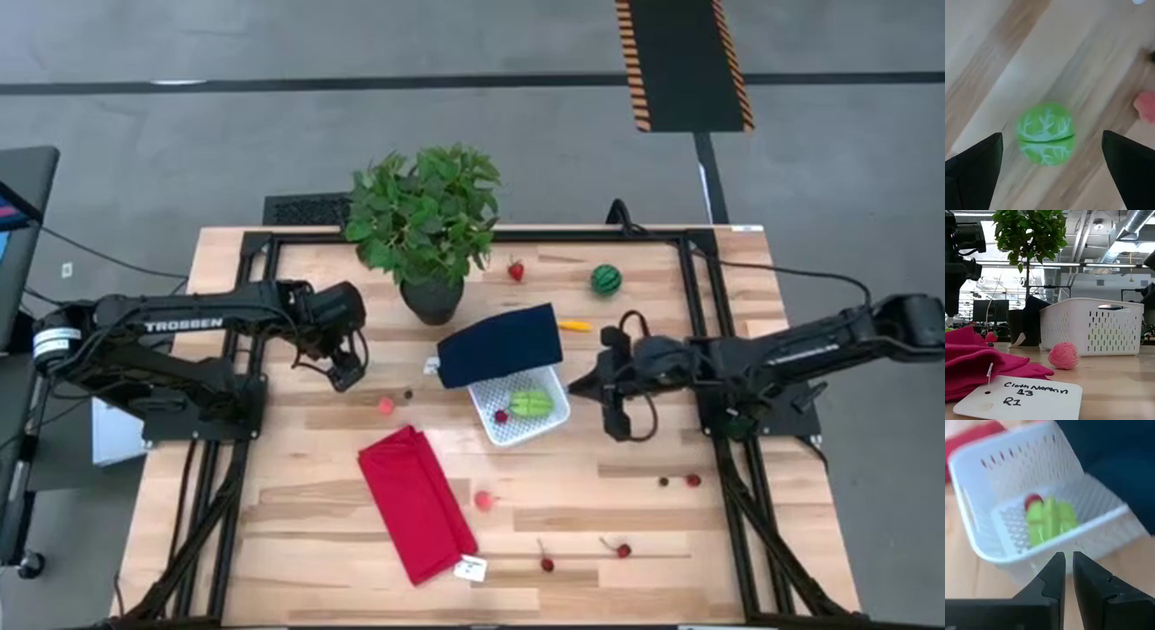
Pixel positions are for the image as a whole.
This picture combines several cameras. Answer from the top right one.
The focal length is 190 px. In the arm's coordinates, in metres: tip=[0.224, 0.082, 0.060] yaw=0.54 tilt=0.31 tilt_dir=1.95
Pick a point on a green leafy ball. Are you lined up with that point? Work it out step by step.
Green leafy ball: pixel (1045, 142)
Spot straight below the gripper: (1045, 130)
Offset right in the image ≈ 0.000 m
Offset up in the image ≈ -0.009 m
Image right, in the arm's axes = (cos(yaw), sin(yaw)) = (cos(0.54), sin(0.54)) = (0.858, 0.514)
Image up, in the arm's axes = (-sin(yaw), cos(yaw)) = (-0.514, 0.858)
Move = offset right × image right + offset up × image up = 0.000 × (0.858, 0.514) + (-0.009) × (-0.514, 0.858) = (0.005, -0.008) m
New position = tip + move = (0.224, 0.082) + (0.005, -0.008) = (0.229, 0.074) m
Length of the move = √(0.005² + (-0.008)²) = 0.009 m
Lined up (within 0.02 m)? 0.009 < 0.02, so yes
